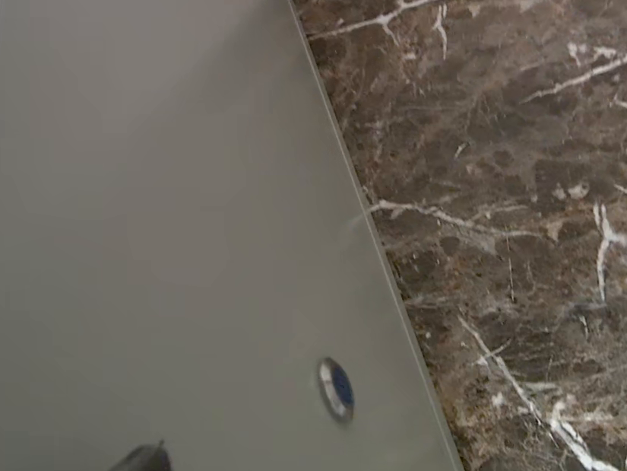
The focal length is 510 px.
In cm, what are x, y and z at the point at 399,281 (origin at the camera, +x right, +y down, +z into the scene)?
(7.4, 3.4, 42.4)

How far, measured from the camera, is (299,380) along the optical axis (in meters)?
0.208

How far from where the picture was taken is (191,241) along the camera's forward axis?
0.183 metres

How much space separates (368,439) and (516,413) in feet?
0.510

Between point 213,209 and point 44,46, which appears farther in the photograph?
point 213,209

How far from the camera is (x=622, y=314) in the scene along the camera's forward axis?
327mm

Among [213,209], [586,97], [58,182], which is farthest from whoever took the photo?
[586,97]

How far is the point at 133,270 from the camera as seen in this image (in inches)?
5.94

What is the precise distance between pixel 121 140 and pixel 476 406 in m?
0.293

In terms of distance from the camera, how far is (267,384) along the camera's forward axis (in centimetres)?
18.6

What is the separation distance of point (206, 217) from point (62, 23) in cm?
7.3

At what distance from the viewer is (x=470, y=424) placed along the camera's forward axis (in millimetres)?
358

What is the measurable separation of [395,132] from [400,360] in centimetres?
22.2

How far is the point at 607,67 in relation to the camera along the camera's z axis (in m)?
0.392

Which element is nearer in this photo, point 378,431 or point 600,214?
point 378,431

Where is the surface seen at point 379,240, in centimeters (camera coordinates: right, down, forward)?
(6.1, 0.3, 44.4)

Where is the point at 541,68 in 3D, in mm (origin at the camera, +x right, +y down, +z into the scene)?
(209, -142, 425)

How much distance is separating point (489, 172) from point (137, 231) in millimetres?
327

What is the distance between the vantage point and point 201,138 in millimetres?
226

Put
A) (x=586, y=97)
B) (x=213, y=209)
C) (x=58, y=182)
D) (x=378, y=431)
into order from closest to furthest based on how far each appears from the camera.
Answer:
(x=58, y=182) < (x=213, y=209) < (x=378, y=431) < (x=586, y=97)

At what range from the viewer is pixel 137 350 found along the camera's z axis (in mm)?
140

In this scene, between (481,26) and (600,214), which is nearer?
(600,214)

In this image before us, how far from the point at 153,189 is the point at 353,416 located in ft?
0.416
